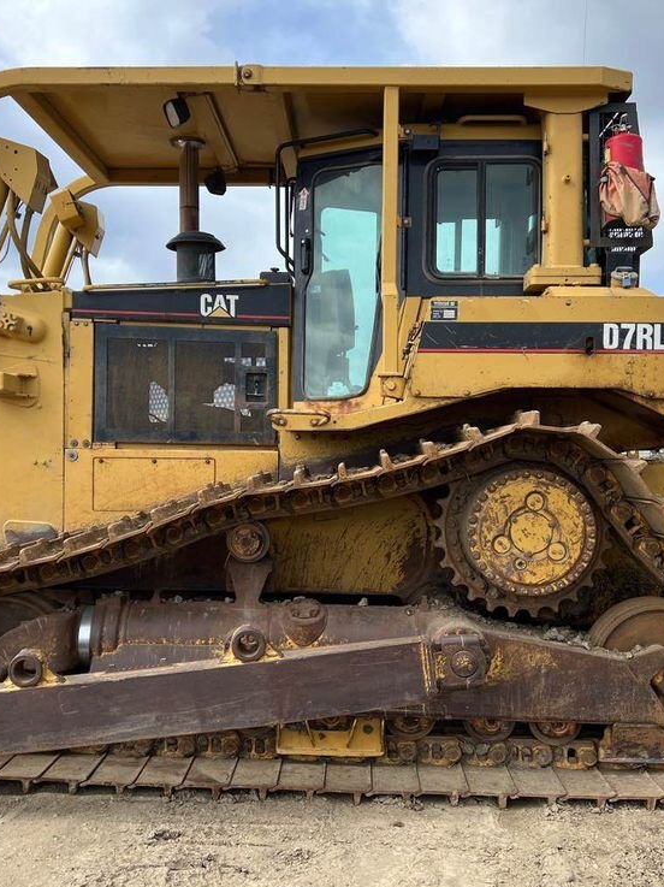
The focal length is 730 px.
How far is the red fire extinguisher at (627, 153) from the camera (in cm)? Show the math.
Endpoints: (604, 151), (643, 151)
Actual size ~ 18.9 cm
Size in the image = 643 - 604 = 39 px
Distance from the camera = focal length * actual size / size in the image = 730 * 18.9 / 39 = 353.8 cm
